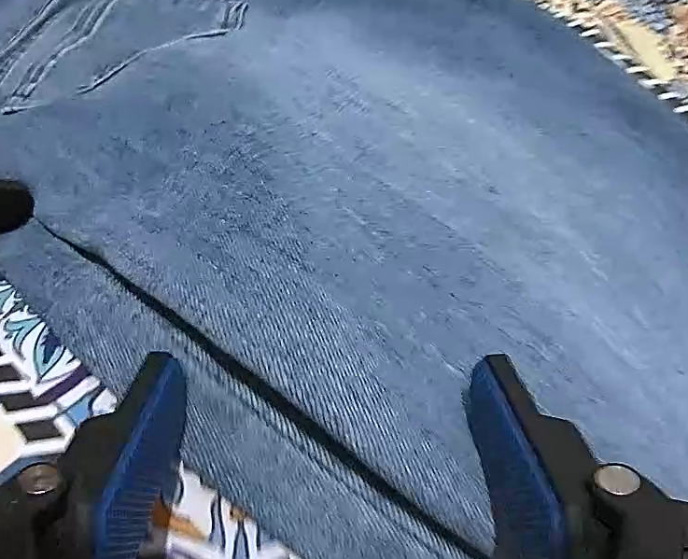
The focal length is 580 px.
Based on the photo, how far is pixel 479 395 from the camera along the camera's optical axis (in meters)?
0.113

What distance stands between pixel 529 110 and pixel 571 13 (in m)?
0.101

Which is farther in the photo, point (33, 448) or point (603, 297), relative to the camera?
point (603, 297)

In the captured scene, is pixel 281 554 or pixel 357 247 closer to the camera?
pixel 281 554

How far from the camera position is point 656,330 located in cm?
14.8

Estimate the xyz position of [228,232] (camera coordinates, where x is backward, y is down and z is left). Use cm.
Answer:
(-14.6, -1.2, 3.0)

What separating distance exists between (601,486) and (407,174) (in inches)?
4.41

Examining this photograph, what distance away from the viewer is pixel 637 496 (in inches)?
2.82

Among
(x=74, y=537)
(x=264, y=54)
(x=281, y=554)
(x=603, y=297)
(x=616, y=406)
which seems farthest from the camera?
(x=264, y=54)

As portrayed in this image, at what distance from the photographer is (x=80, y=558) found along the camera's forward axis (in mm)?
65

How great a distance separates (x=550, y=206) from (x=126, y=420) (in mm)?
134

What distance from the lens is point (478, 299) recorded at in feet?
0.461

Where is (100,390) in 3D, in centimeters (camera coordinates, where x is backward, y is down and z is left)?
(-12.1, 2.6, 5.5)

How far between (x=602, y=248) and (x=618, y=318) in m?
0.025

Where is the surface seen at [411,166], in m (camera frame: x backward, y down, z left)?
(-0.169, -0.033, -0.020)

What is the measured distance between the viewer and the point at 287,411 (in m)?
0.118

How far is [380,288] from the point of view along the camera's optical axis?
5.44 inches

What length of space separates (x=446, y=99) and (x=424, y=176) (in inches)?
1.75

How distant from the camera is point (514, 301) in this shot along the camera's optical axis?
14.2 cm

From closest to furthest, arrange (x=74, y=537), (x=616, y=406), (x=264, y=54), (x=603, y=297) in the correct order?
1. (x=74, y=537)
2. (x=616, y=406)
3. (x=603, y=297)
4. (x=264, y=54)

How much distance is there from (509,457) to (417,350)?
1.55 inches

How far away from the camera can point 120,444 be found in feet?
0.278

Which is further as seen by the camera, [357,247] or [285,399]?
[357,247]
